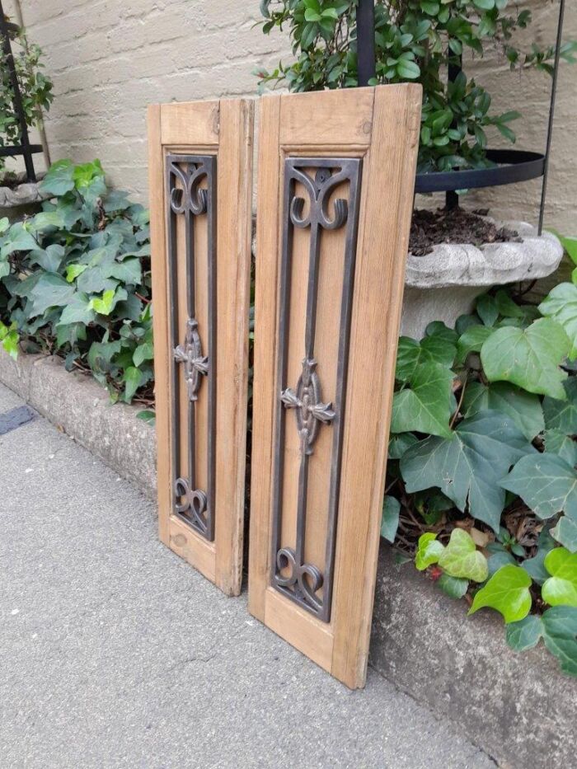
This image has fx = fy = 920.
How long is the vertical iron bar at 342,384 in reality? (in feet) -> 2.1 feet.
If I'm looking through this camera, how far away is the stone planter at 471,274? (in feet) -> 4.5 feet.
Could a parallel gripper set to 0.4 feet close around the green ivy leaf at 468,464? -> No.
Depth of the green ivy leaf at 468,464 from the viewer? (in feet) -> 4.5 feet.
